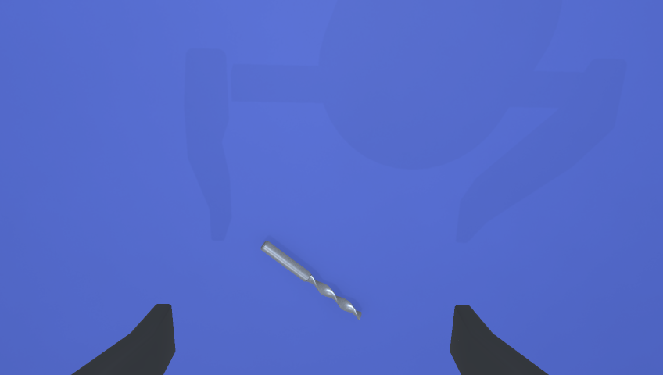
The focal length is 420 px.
To touch point 476,138, the robot must shift its gripper 69 millimetres right, 61 millimetres up and 44 millimetres forward.
Relative to the gripper, point 347,282 is on the right.
Distance from the claw tips to the drill bit at 307,276 is estimated at 40 millimetres.
The along-axis distance from the fingertips to point 347,282 works out to 45 millimetres.
Judging by the wrist camera, the tool tip reaches alignment with point 602,217 by moving up.
